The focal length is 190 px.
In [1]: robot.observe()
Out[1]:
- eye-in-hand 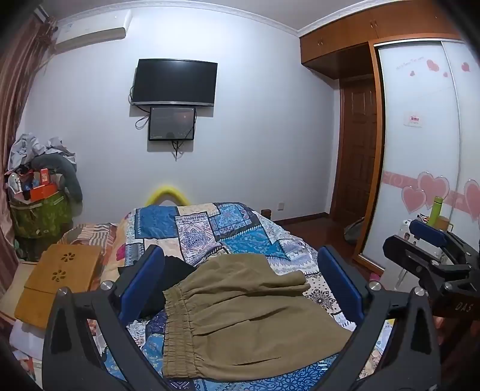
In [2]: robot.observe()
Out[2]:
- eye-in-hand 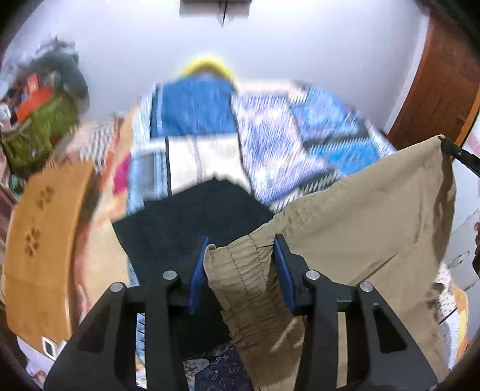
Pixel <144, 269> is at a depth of twenty-three centimetres.
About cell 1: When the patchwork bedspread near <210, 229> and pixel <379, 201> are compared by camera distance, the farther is pixel <379, 201>.
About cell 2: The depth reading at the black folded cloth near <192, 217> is thirty centimetres.
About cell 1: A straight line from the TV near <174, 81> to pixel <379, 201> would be one hundred ninety-seven centimetres long.
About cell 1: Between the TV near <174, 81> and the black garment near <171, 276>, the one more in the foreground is the black garment.
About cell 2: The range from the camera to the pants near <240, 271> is eleven centimetres.
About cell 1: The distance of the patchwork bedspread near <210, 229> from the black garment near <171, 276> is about thirty-six centimetres.
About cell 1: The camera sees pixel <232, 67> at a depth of one hundred fifty centimetres.
